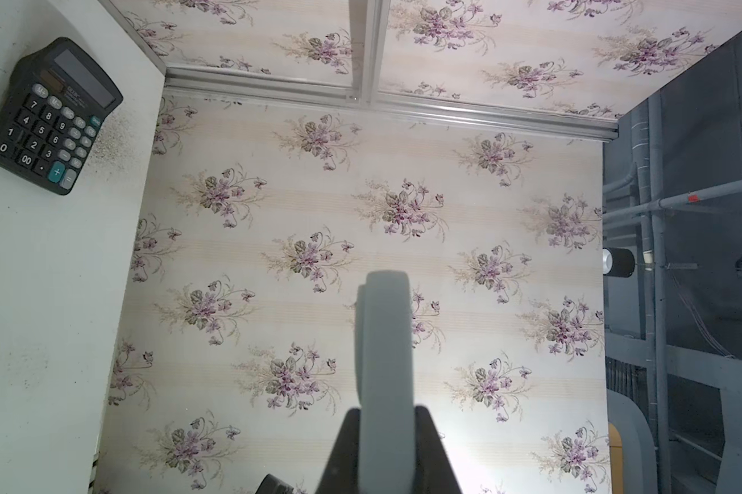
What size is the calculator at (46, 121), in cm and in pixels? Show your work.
Real size: about 14.8 cm
Endpoints: (17, 174), (86, 52)
Size in the image = sqrt((86 - 17)^2 + (174 - 52)^2) = 140 px
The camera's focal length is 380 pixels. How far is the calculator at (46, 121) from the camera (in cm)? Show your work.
Distance from the camera = focal length * real size / size in the image = 380 * 14.8 / 140 = 40.2 cm
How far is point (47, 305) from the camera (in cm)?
47.4
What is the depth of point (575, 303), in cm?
82.8
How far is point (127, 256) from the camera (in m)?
0.64
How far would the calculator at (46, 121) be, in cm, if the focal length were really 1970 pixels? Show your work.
Distance from the camera = focal length * real size / size in the image = 1970 * 14.8 / 140 = 208.3 cm
